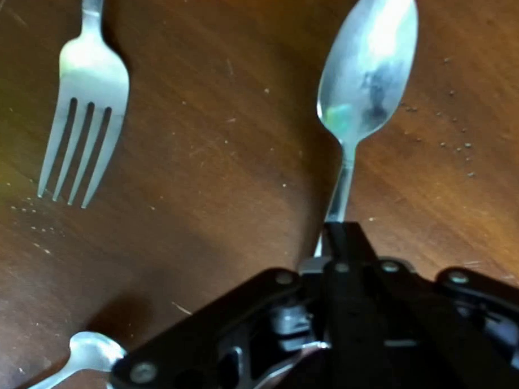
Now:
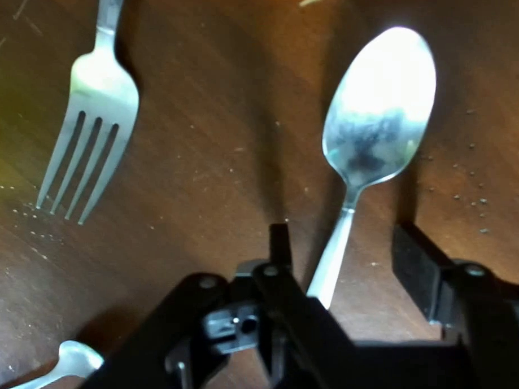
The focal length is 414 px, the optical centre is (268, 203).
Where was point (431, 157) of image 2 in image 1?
[415, 108]
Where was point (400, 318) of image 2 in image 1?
hidden
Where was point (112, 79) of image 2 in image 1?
[101, 63]
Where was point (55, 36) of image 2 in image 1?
[40, 25]
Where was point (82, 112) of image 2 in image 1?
[74, 98]
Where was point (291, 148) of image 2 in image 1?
[282, 113]
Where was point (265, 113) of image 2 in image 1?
[253, 81]
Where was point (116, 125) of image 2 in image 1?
[109, 108]
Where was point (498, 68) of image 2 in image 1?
[469, 15]
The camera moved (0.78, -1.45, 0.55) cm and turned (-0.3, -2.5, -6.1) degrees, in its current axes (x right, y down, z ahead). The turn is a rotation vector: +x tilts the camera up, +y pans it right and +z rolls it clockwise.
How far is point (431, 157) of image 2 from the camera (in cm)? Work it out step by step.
Same point in image 1: (415, 108)
Lens distortion: small
Corrected for the turn = (415, 108) rotated by (0.3, 2.5, 6.1) degrees = (445, 121)
Shift in y = 121 - 157 = -36 px
Pixels from centre = 121 - 203 = -82 px
Depth = (focal length * move down - pixels from centre * move ahead) / shift = (414 * (-1.45) - (-82) * 0.55) / (-36) = (-600.3 - (-45.1)) / (-36) = -555.2 / (-36) = 15.4 cm
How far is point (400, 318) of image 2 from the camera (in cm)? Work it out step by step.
Same point in image 1: hidden, so can't triangulate
Estimated depth: about 18.6 cm
